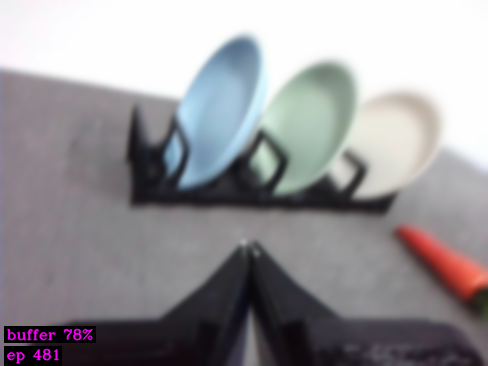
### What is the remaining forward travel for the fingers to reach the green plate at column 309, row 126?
approximately 38.4 centimetres

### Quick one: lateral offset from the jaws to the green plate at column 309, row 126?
8.6 centimetres to the right

